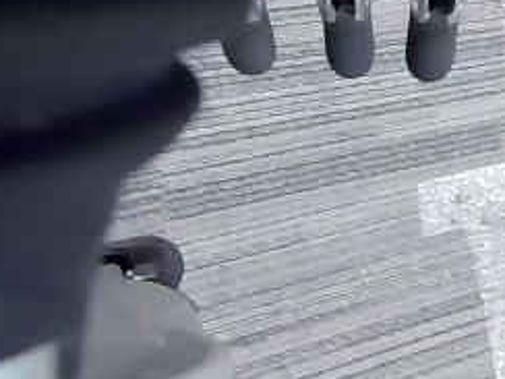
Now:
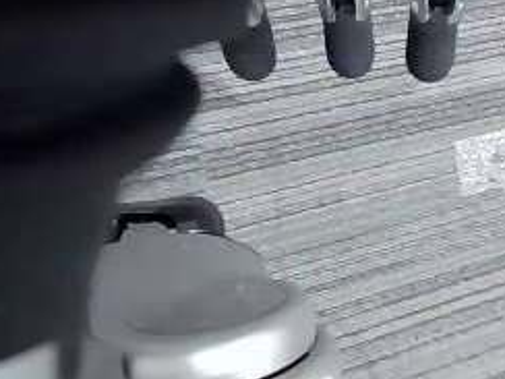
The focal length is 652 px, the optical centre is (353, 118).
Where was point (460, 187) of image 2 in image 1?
[422, 228]
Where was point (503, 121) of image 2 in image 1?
[466, 163]
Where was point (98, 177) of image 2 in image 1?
on the gripper
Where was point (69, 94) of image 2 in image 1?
on the gripper
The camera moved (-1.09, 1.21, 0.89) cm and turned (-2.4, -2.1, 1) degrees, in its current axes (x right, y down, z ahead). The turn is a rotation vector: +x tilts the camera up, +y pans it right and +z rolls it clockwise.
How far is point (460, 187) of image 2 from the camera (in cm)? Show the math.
Match in image 1: (422, 228)
Lens distortion: small
Corrected for the turn = (422, 228) rotated by (2.4, 2.1, -1) degrees = (447, 199)
Disparity in x = 447 - 460 = -13 px
Pixels from centre = 447 - 353 = 94 px
Depth = (focal length * move right - pixels from centre * move ahead) / disparity = (652 * (-1.09) - 94 * 0.89) / (-13) = (-710.68 - 83.66) / (-13) = -794.34 / (-13) = 61.1 cm
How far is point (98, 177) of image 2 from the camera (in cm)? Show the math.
Match in image 1: it moves with the camera, so can't triangulate
Depth by eye: about 7.0 cm
